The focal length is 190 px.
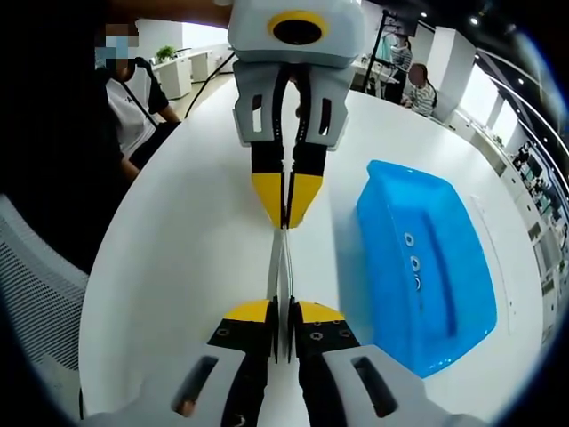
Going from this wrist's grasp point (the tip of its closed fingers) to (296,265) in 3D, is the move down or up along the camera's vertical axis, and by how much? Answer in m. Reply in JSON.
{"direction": "up", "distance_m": 0.025}

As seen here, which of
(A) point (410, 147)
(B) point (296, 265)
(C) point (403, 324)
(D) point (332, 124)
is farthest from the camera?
(A) point (410, 147)

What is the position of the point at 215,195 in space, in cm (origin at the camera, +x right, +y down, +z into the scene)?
(-6.9, -2.2, 17.7)

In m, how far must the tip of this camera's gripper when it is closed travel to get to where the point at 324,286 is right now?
0.028

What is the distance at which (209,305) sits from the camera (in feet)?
0.384

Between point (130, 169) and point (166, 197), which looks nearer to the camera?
point (166, 197)

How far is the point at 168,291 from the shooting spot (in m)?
0.117

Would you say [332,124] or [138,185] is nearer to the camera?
[332,124]

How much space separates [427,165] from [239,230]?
1.113 ft

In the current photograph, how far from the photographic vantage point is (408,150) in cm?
28.2

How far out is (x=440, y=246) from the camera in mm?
155

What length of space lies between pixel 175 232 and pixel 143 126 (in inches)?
28.89

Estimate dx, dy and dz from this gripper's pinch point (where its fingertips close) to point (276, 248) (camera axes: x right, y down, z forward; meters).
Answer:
(-0.011, -0.037, 0.024)

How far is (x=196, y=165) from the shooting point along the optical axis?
0.202 metres

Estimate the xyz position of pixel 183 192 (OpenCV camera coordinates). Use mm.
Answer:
(-106, -26, 176)

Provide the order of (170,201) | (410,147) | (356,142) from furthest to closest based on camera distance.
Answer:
(410,147) > (356,142) > (170,201)

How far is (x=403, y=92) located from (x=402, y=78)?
0.573 ft

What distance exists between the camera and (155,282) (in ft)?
0.391

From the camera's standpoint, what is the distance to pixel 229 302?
12.0 cm

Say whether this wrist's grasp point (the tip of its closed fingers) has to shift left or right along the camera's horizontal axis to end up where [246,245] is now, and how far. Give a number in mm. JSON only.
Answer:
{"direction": "left", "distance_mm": 35}

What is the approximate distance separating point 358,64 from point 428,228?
2368 millimetres

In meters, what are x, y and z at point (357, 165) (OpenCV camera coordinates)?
(0.096, -0.069, 0.228)

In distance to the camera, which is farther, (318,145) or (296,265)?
(296,265)

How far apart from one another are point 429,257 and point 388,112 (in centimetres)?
45.0

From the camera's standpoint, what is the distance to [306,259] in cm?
14.6

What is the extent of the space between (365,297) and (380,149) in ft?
0.786

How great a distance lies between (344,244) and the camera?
0.157 metres
